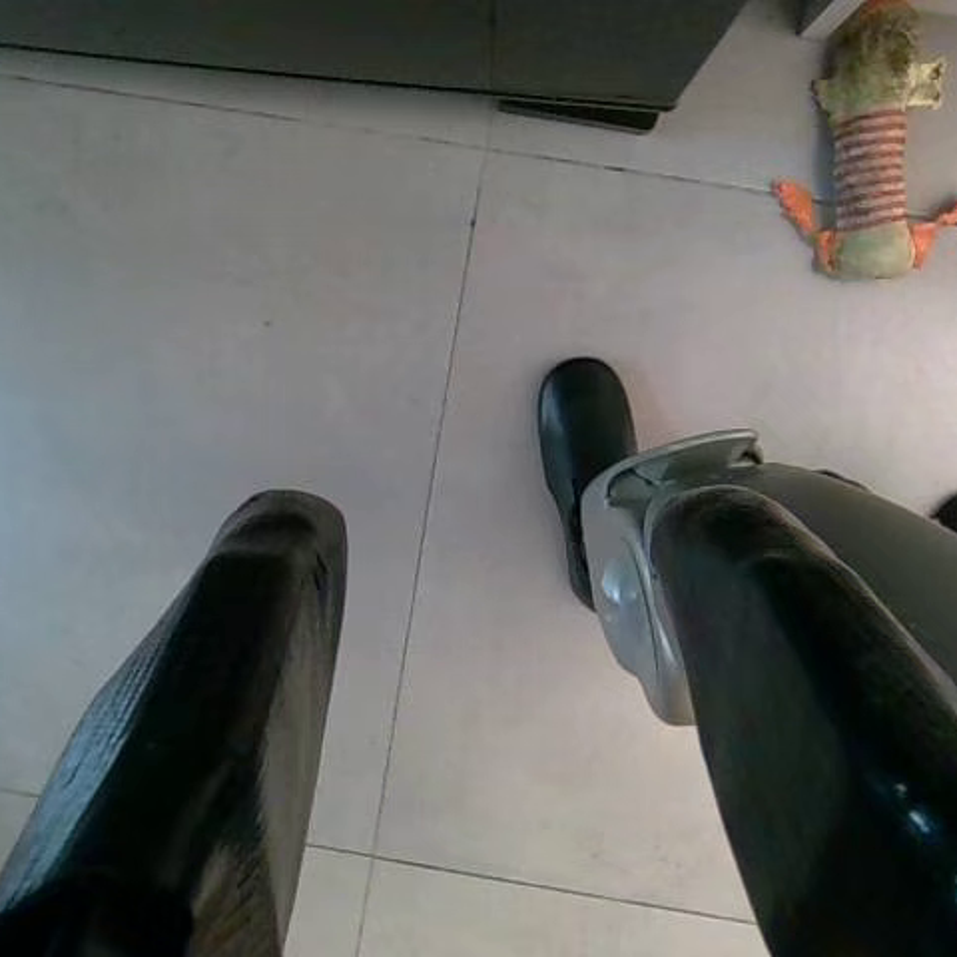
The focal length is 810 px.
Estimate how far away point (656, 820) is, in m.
0.663
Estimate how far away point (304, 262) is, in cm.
60.7
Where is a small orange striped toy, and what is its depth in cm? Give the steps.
Pixel: (876, 80)
Endpoints: (835, 41), (899, 274)
Size in pixels = √((899 - 835)² + (274 - 41)²) = 242 px
Actual size ≈ 16.6 cm
Distance = focal length · actual size / size in pixels = 810 · 16.6 / 242 = 55.6 cm
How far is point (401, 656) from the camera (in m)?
0.647
